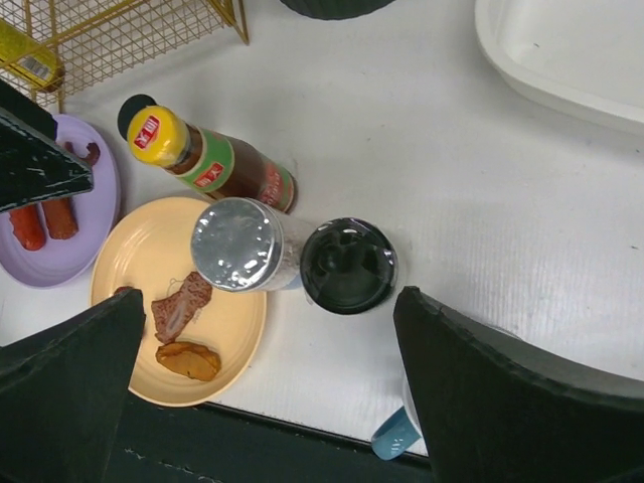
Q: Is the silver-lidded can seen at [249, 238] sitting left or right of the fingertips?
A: Left, no doubt.
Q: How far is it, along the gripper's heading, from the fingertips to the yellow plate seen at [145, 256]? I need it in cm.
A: Roughly 20.1 cm.
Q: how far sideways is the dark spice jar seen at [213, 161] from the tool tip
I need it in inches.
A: Roughly 1.4 in to the left.
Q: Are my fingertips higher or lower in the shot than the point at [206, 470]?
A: In the shot, the fingertips appear higher than the point at [206, 470].
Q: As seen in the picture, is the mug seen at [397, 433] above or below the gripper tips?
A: The mug seen at [397, 433] appears below the gripper tips in the picture.
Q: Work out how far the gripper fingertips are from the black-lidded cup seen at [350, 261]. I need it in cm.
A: The black-lidded cup seen at [350, 261] is 12.9 cm away.
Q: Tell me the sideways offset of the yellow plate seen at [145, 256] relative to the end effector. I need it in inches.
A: Just about 5.2 in to the left.
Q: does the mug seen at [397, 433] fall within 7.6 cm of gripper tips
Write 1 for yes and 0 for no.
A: 0
